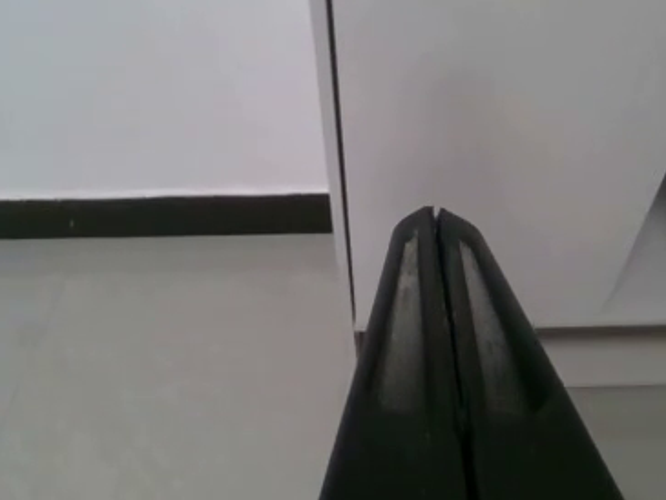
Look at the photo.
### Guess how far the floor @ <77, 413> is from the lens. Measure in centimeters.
57.9

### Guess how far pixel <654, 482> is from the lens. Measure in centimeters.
50.2

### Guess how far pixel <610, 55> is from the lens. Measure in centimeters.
29.6

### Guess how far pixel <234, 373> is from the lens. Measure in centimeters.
59.2

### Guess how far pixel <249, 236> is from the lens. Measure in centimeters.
69.3

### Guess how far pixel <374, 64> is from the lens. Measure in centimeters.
30.5

